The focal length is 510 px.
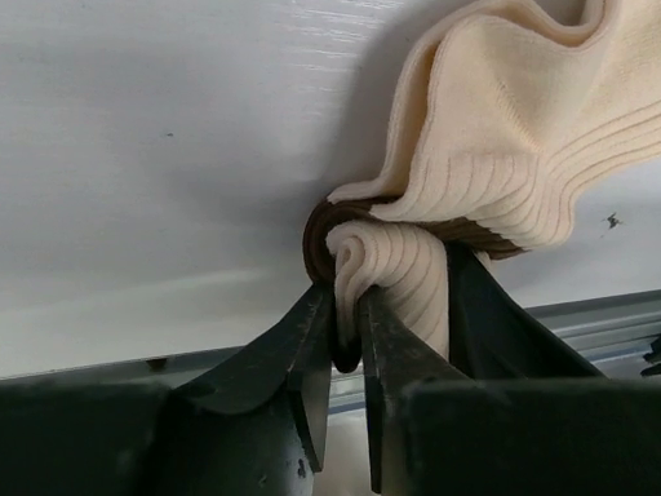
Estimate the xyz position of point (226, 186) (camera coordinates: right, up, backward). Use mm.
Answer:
(-27, 16, -132)

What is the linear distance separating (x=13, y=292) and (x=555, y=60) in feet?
0.51

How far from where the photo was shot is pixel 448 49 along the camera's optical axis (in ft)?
0.34

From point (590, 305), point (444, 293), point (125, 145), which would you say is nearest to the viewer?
point (125, 145)

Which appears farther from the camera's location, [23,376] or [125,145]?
[23,376]

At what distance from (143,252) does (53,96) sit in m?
0.06

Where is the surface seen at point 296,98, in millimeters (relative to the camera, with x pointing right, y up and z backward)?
(-8, 33, -113)

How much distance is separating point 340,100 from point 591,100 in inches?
2.53

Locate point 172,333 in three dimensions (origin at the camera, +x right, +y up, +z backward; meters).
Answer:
(-0.057, -0.031, -0.188)

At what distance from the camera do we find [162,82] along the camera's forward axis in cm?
10.3

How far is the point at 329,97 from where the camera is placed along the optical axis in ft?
0.38

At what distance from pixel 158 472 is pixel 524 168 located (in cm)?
11.0

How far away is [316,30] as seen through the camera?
0.10 m

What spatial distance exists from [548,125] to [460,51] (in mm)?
34

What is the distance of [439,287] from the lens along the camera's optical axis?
139 millimetres

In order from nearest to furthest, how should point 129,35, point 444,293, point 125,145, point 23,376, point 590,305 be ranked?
1. point 129,35
2. point 125,145
3. point 444,293
4. point 23,376
5. point 590,305

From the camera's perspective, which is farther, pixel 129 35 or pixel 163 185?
pixel 163 185

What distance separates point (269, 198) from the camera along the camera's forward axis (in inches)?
5.49

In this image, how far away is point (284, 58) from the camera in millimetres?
104

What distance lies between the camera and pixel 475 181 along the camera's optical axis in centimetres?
12.2

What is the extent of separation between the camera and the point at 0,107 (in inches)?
3.92

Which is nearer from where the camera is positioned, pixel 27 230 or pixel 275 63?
pixel 275 63
